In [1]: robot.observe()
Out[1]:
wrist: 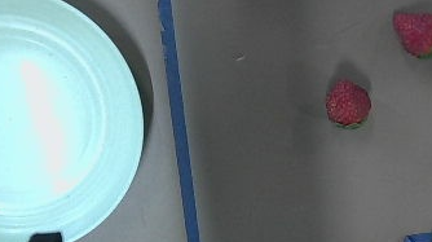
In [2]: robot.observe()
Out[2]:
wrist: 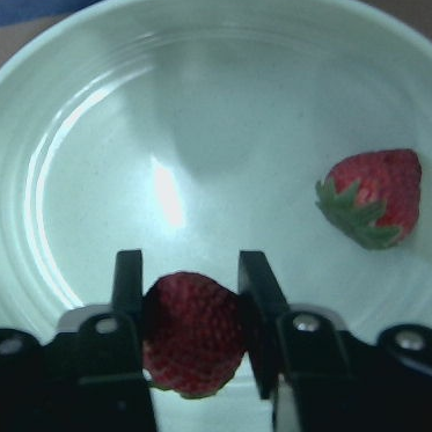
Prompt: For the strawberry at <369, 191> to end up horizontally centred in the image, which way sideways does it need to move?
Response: Left

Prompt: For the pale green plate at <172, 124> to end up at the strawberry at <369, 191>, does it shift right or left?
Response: Right

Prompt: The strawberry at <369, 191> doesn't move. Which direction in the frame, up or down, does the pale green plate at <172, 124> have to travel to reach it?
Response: Down

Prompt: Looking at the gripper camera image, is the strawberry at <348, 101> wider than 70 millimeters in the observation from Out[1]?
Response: No

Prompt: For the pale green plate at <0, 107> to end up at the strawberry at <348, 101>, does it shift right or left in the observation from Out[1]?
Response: Right

